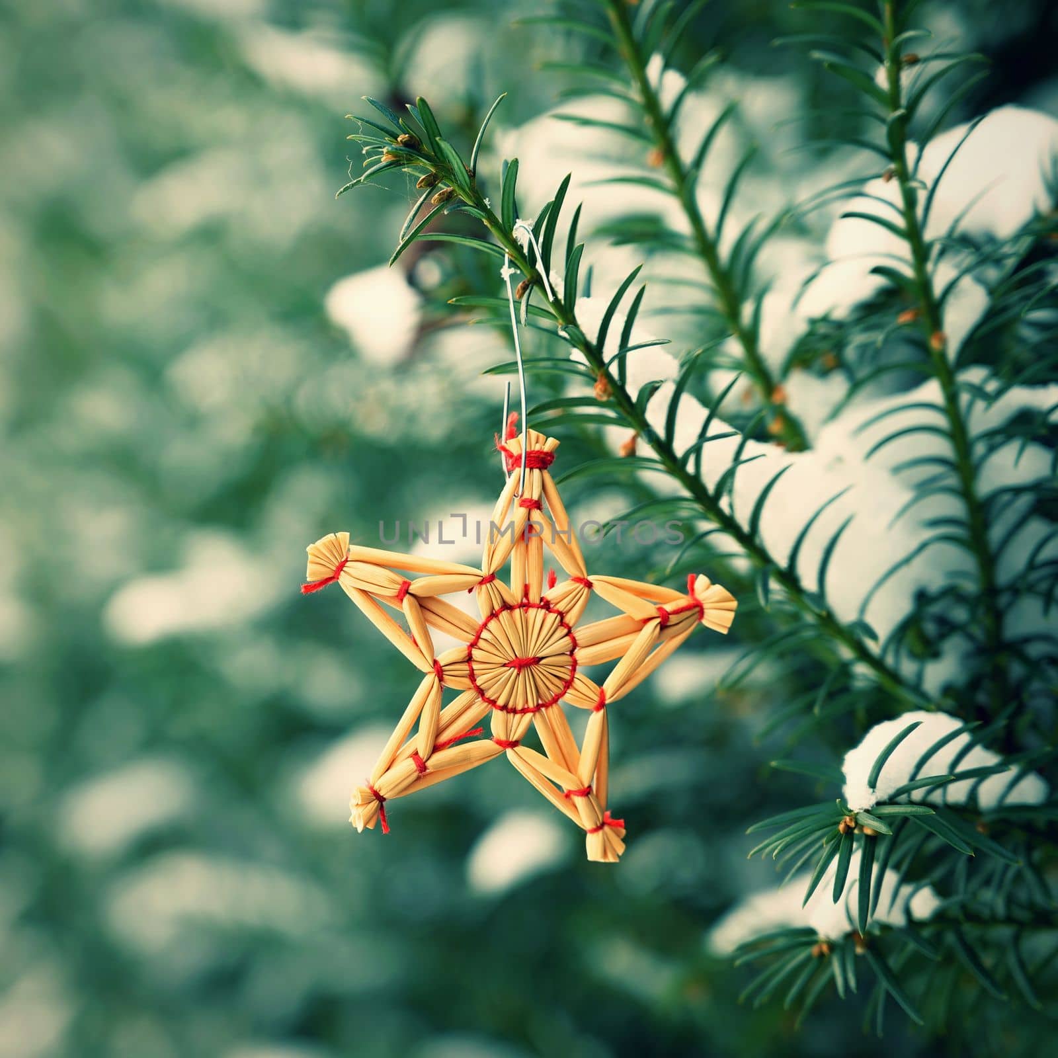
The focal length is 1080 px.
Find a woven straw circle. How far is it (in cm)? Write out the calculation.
Location: (523, 658)
Endpoints: (490, 705), (555, 611)
Apparent size = √((555 − 490)² + (705 − 611)²) = 114 px
True size ≈ 1.9 cm
Depth = focal length × true size ÷ apparent size = 1080 × 1.9 ÷ 114 = 18.0 cm
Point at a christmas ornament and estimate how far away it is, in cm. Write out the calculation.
Location: (512, 652)
Endpoints: (354, 795), (703, 576)
Apparent size = √((703 − 354)² + (795 − 576)²) = 412 px
True size ≈ 6.8 cm
Depth = focal length × true size ÷ apparent size = 1080 × 6.8 ÷ 412 = 17.8 cm
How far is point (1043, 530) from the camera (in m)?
0.204
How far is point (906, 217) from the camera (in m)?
0.178
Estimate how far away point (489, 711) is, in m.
0.182
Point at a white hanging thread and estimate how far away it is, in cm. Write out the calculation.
Location: (521, 375)
Endpoints: (508, 254), (521, 493)
Apparent size = √((521 − 508)² + (493 − 254)²) = 239 px
True size ≈ 3.7 cm
Depth = focal length × true size ÷ apparent size = 1080 × 3.7 ÷ 239 = 16.7 cm
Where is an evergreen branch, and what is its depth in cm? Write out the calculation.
Location: (627, 405)
Endpoints: (406, 137), (906, 705)
Apparent size = √((906 − 406)² + (705 − 137)²) = 757 px
True size ≈ 11.3 cm
Depth = focal length × true size ÷ apparent size = 1080 × 11.3 ÷ 757 = 16.1 cm
